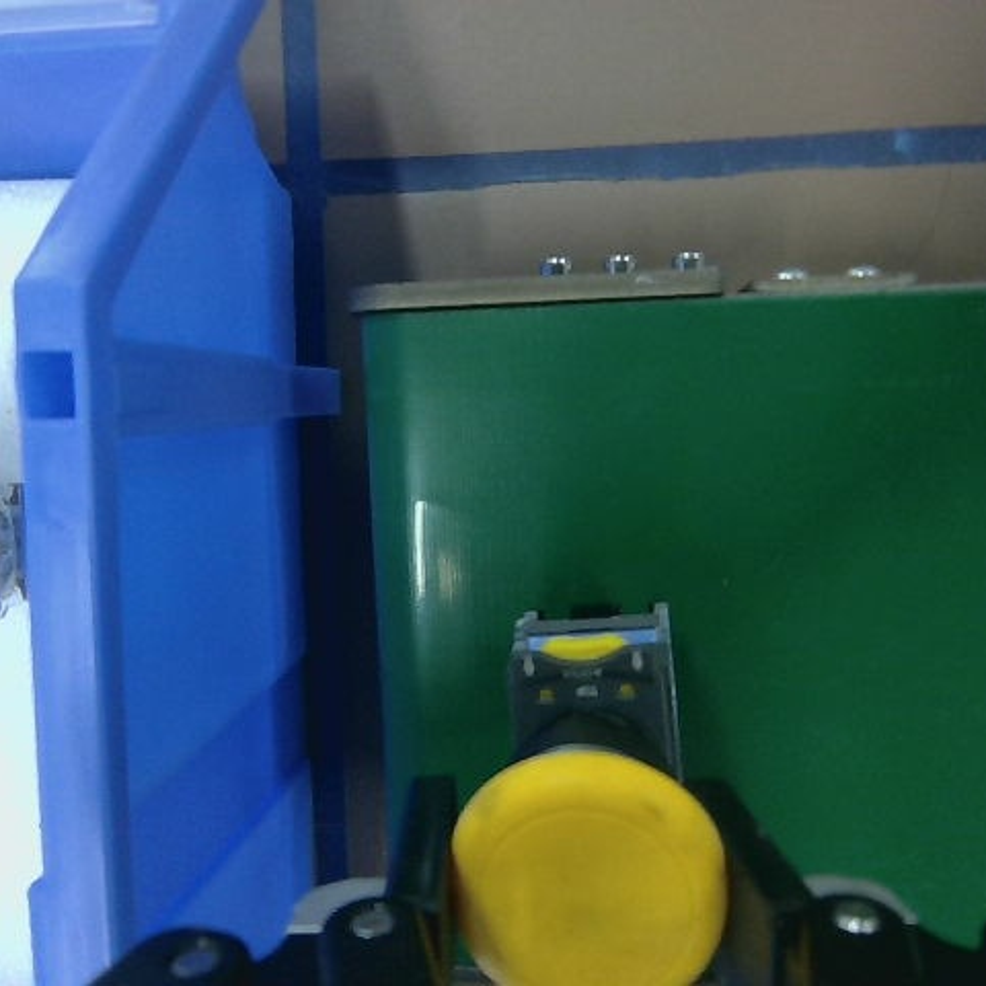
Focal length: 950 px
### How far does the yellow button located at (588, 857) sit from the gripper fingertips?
1.4 in

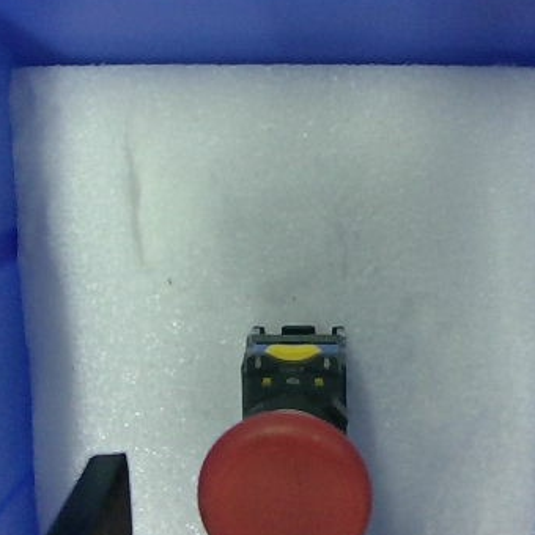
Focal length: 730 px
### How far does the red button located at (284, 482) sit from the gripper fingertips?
0.6 in

